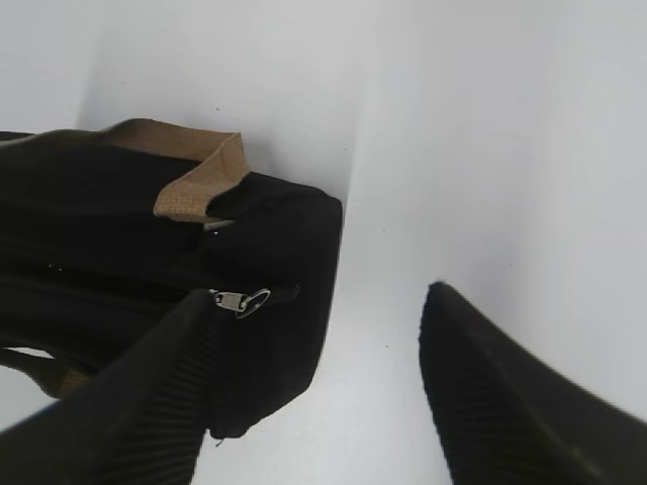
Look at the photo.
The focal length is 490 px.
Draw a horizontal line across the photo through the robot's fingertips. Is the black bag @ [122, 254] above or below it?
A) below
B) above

B)

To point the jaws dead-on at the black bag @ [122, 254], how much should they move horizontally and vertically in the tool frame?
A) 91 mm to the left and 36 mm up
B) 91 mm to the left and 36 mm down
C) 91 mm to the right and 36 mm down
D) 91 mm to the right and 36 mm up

B)

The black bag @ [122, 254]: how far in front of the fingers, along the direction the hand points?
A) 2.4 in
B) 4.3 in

B)

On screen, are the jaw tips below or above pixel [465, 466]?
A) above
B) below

A)

